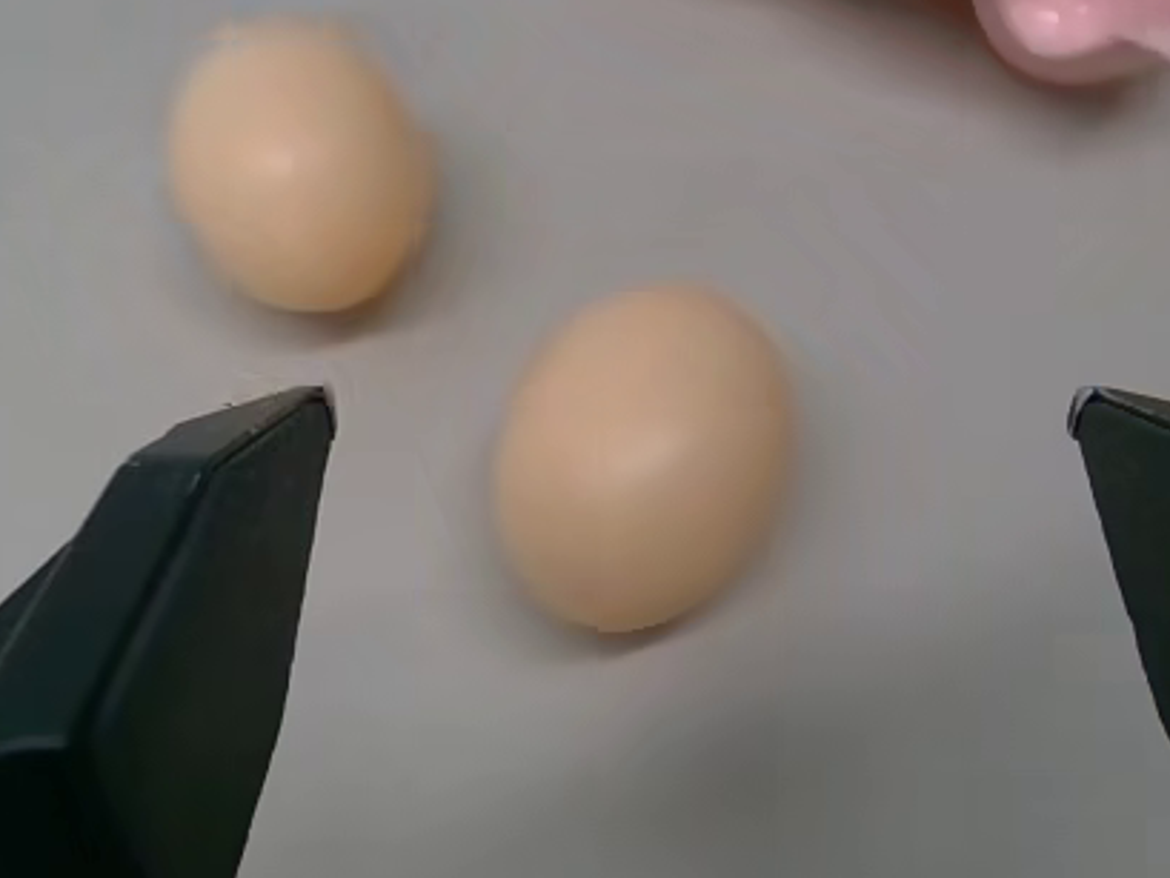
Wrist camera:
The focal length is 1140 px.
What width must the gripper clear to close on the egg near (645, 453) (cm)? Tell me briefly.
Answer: About 3.8 centimetres across.
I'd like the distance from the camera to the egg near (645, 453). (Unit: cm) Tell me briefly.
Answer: 13.4 centimetres.
